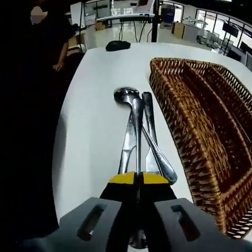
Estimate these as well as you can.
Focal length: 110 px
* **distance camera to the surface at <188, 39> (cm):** 305.1
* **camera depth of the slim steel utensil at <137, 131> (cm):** 15.8
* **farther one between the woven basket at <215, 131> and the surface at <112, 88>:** surface at <112, 88>
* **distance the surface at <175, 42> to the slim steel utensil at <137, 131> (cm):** 422.5
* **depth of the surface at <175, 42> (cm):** 273.2
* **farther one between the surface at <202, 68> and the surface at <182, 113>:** surface at <202, 68>
